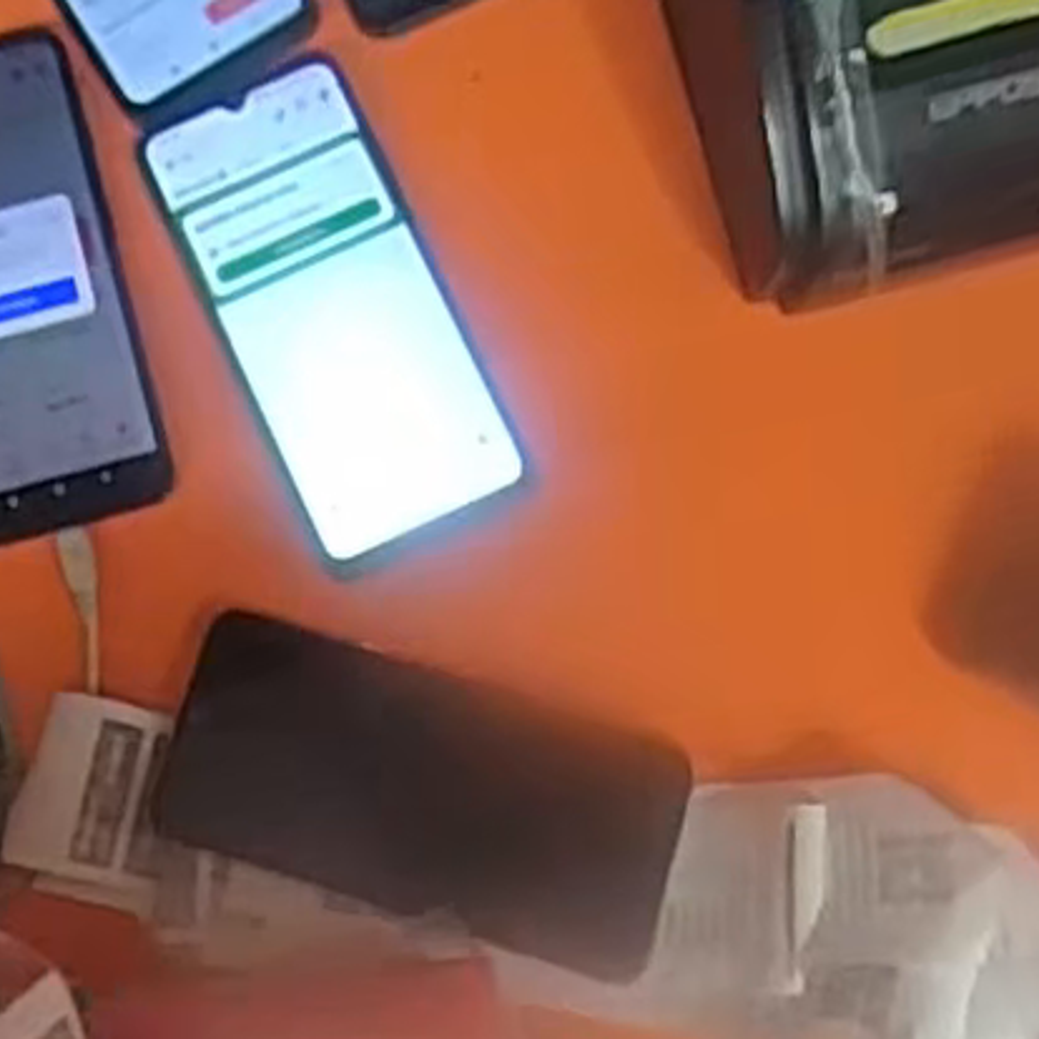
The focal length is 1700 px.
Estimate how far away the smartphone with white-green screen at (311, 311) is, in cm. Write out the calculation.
Opposite edges: (232, 102), (431, 524)
True size ≈ 15.2 cm
Size in pixels = √((431 − 232)² + (524 − 102)²) = 467 px
Depth = focal length × true size / size in pixels = 1700 × 15.2 / 467 = 55.3 cm
